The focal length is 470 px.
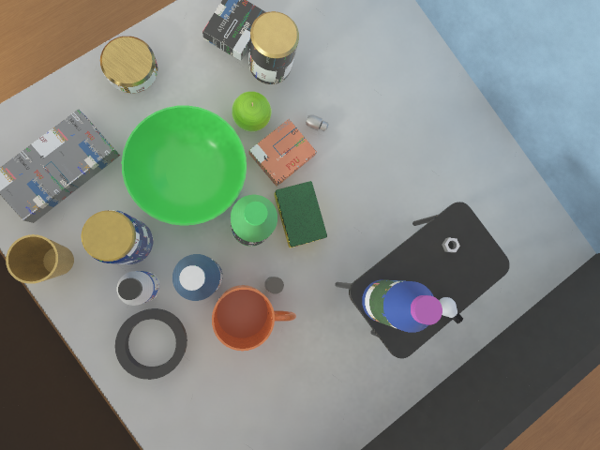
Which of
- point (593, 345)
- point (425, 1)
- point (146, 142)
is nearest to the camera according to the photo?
point (593, 345)

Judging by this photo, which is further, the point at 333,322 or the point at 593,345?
the point at 333,322

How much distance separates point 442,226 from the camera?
0.669 metres

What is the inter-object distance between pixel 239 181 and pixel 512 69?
479 millimetres

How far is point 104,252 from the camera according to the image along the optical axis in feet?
2.052

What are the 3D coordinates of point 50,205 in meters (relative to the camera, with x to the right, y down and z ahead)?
(-0.387, -0.030, 0.736)

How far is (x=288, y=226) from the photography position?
766mm

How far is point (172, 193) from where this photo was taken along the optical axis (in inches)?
30.48

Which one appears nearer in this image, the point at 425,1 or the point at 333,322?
the point at 333,322

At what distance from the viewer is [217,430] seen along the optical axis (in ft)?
2.472

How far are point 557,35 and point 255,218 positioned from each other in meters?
0.493

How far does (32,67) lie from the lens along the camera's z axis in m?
1.407

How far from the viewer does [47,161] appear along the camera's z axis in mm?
720

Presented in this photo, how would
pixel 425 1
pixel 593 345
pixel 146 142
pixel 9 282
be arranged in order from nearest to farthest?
pixel 593 345, pixel 146 142, pixel 425 1, pixel 9 282

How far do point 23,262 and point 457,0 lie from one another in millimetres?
790

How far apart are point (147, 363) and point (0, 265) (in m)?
0.801

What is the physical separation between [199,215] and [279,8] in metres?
0.394

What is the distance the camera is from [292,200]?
30.34 inches

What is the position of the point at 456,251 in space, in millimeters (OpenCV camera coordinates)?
(216, 37, 658)

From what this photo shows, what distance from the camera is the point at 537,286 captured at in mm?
850

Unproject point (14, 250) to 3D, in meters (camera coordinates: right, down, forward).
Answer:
(-0.395, 0.036, 0.657)

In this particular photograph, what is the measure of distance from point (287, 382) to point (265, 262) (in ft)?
0.652
